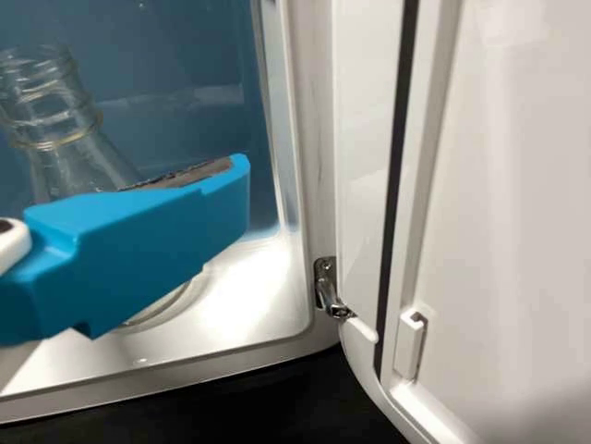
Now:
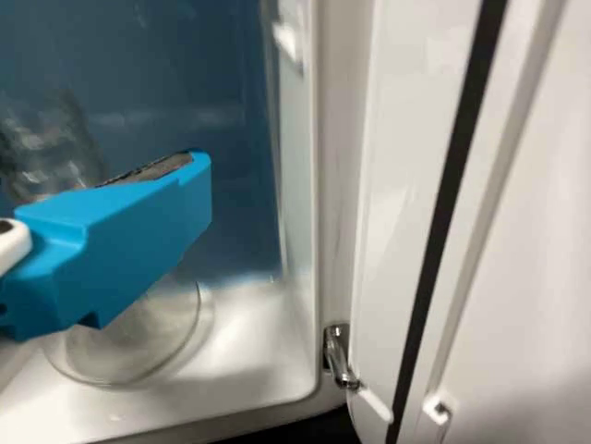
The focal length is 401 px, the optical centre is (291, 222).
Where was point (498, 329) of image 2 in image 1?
[457, 228]
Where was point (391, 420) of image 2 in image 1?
[376, 339]
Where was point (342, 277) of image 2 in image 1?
[326, 210]
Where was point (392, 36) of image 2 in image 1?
out of view
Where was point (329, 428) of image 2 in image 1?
[325, 363]
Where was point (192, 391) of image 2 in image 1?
[195, 332]
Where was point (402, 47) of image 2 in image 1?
out of view
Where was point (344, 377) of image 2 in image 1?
[333, 306]
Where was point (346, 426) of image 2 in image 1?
[341, 361]
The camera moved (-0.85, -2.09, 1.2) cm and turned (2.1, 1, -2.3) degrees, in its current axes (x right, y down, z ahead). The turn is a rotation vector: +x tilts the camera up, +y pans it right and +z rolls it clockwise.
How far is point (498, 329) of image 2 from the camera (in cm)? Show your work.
Match in image 1: (457, 228)
Lens distortion: small
Without the rotation = (457, 228) rotated by (-2.1, -1, 2.3) degrees = (448, 249)
Disparity in y = 249 - 329 = -80 px
Pixels from centre = 249 - 222 = 27 px
Depth = (focal length * move down - pixels from centre * move ahead) / disparity = (401 * (-2.09) - 27 * 1.2) / (-80) = (-838.09 - 32.4) / (-80) = -870.49 / (-80) = 10.9 cm
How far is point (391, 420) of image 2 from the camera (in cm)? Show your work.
Match in image 1: (376, 339)
Lens distortion: small
Without the rotation = (376, 339) rotated by (-2.1, -1, 2.3) degrees = (365, 358)
Disparity in y = 358 - 420 = -62 px
Pixels from centre = 358 - 222 = 136 px
Depth = (focal length * move down - pixels from centre * move ahead) / disparity = (401 * (-2.09) - 136 * 1.2) / (-62) = (-838.09 - 163.2) / (-62) = -1001.29 / (-62) = 16.1 cm
